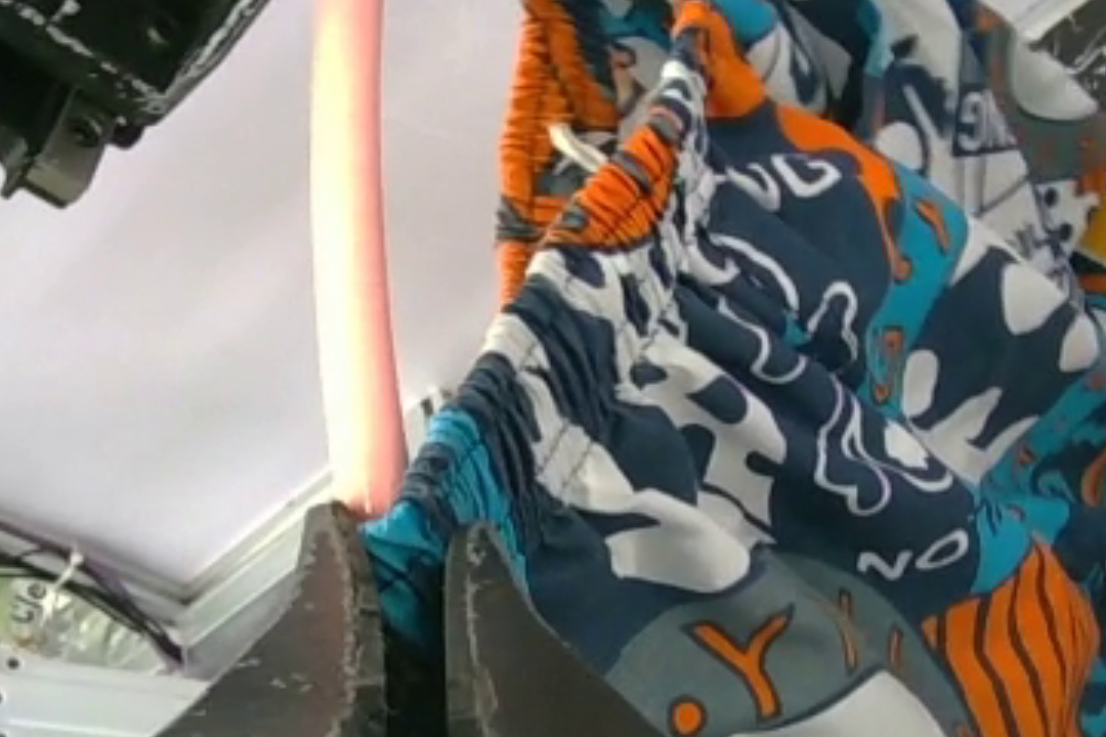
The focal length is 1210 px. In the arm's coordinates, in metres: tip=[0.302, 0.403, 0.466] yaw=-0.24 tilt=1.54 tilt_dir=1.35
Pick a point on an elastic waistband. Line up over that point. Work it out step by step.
Elastic waistband: pixel (505, 391)
Where the gripper would land: (424, 529)
Error right in the picture ≈ 0.014 m
Error up in the picture ≈ 0.015 m
Picture right, in the arm's axes = (cos(yaw), sin(yaw)) = (cos(-0.24), sin(-0.24)) = (0.971, -0.238)
Picture up, in the arm's axes = (-sin(yaw), cos(yaw)) = (0.238, 0.971)
Move = error right × picture right + error up × picture up = 0.014 × (0.971, -0.238) + 0.015 × (0.238, 0.971) = (0.017, 0.011) m
New position = tip + move = (0.302, 0.403) + (0.017, 0.011) = (0.319, 0.414) m
Length of the move = √(0.017² + 0.011²) = 0.02025 m
Already lined up (within 0.02 m)? 0.02025 ≥ 0.02, so no
